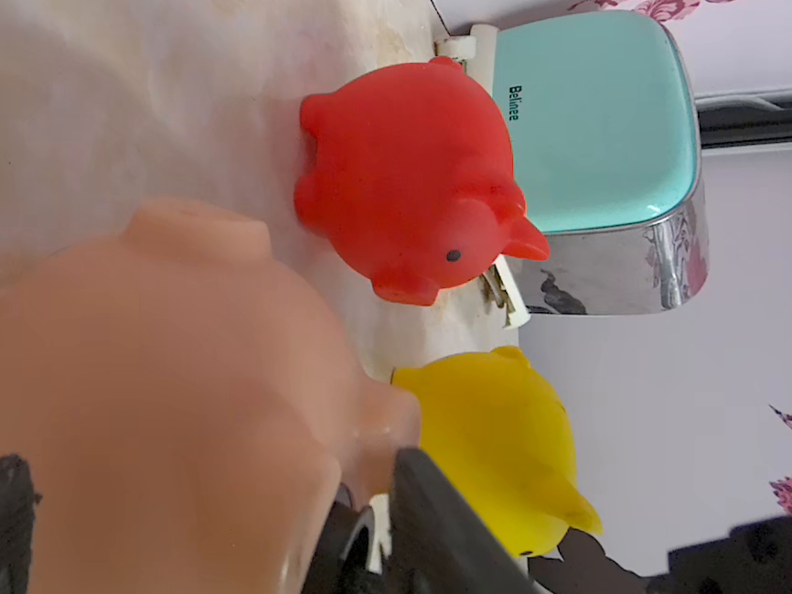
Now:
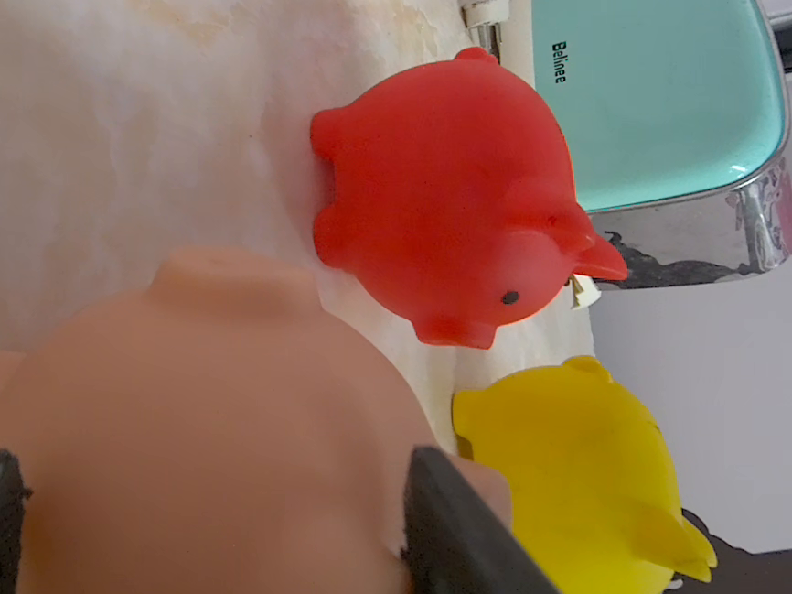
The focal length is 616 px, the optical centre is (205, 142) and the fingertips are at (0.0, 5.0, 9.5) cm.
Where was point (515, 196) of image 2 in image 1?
[464, 171]
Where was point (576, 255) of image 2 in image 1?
[510, 228]
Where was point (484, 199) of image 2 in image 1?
[438, 172]
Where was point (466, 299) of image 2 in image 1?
[416, 256]
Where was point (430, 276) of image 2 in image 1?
[386, 235]
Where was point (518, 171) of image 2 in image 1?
[467, 151]
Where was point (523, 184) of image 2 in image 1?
[471, 161]
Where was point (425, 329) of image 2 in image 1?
[379, 283]
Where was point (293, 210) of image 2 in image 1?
[280, 171]
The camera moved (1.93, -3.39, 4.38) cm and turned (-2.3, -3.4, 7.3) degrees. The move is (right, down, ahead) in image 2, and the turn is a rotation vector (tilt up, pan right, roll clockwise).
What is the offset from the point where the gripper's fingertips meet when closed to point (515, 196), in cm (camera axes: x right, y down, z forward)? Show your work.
In image 1: (464, 171)
Lens distortion: small
Without the rotation = (464, 171) rotated by (2.3, 3.4, -7.3) degrees = (508, 110)
Disparity in y = 110 - 196 = -86 px
Pixels from centre = 110 - 142 = -32 px
Depth = (focal length * move down - pixels from centre * move ahead) / disparity = (616 * (-3.39) - (-32) * 4.38) / (-86) = (-2088.24 - (-140.16)) / (-86) = -1948.08 / (-86) = 22.7 cm
Right of the camera = (x - centre x) * depth / focal length = (515 - 205) * 22.7 / 616 = 11.4 cm
Down from the camera = (y - centre y) * depth / focal length = (196 - 142) * 22.7 / 616 = 2.0 cm
From the fingertips = (right, down, depth) - fingertips = (11.4, 2.0, 22.7) - (0.0, 5.0, 9.5) = (11.4, -3.0, 13.2) cm
Between the fingers? no
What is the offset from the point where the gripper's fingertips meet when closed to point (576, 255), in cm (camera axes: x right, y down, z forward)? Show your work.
In image 1: (510, 228)
Lens distortion: small
Without the rotation = (510, 228) rotated by (2.3, 3.4, -7.3) degrees = (563, 162)
Disparity in y = 162 - 255 = -93 px
Pixels from centre = 162 - 142 = 20 px
Depth = (focal length * move down - pixels from centre * move ahead) / disparity = (616 * (-3.39) - 20 * 4.38) / (-93) = (-2088.24 - 87.6) / (-93) = -2175.84 / (-93) = 23.4 cm
Right of the camera: about 14.1 cm
Down from the camera: about 4.0 cm
From the fingertips = (right, down, depth) - fingertips = (14.1, 4.0, 23.4) - (0.0, 5.0, 9.5) = (14.1, -1.0, 13.9) cm
Between the fingers? no
